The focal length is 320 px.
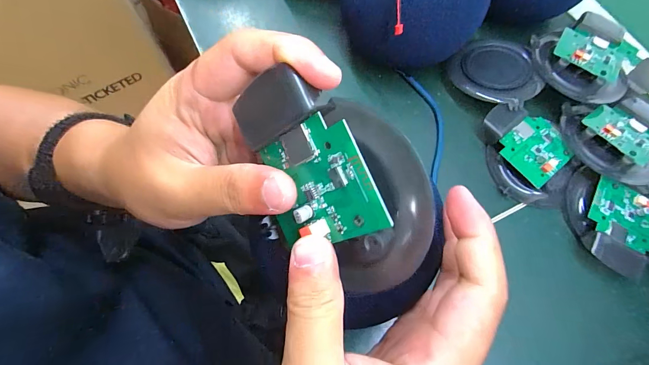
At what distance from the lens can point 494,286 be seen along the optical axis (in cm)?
12.9

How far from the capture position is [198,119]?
0.161 metres

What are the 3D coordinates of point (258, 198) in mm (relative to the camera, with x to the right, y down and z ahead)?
(-30, 7, 146)

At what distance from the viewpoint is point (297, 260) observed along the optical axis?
141 mm

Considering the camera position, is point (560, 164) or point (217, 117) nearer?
point (217, 117)

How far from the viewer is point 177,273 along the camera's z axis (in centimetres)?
33.5

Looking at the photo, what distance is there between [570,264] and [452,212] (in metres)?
0.200

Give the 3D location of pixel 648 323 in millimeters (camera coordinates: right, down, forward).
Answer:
(254, 111, 252)

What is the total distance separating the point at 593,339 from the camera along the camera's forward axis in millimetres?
252

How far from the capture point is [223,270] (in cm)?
40.0

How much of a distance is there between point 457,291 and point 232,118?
132 millimetres

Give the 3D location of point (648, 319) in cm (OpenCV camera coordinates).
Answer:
(25.5, 10.8, 25.2)

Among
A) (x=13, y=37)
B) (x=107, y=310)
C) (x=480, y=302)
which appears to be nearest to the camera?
(x=480, y=302)

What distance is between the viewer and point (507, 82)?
306 millimetres

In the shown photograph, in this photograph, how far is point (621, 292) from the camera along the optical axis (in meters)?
0.257

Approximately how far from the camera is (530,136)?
0.971ft

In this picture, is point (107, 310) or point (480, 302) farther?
point (107, 310)

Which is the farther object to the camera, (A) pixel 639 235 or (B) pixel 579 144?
(B) pixel 579 144

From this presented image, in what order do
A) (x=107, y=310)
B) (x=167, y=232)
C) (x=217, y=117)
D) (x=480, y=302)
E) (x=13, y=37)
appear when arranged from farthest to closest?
(x=13, y=37) → (x=167, y=232) → (x=107, y=310) → (x=217, y=117) → (x=480, y=302)

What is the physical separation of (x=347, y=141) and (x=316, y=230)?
4.2 cm

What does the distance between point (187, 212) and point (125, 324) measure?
0.512 feet

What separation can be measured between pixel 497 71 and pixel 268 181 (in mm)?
283

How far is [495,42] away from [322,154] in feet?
0.998
